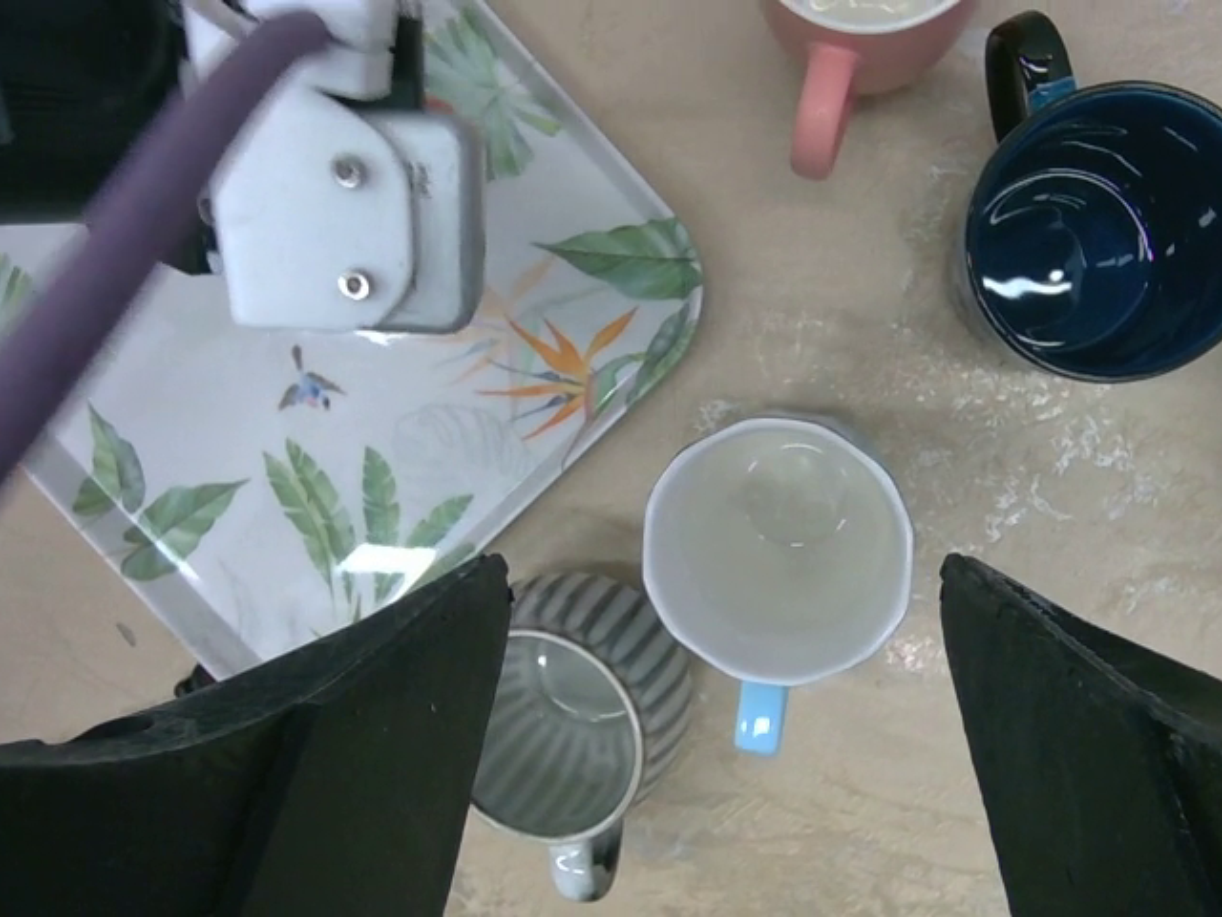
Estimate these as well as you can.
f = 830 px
I'm curious how wide the pale blue mug is. Use m. Number only.
Answer: 0.082
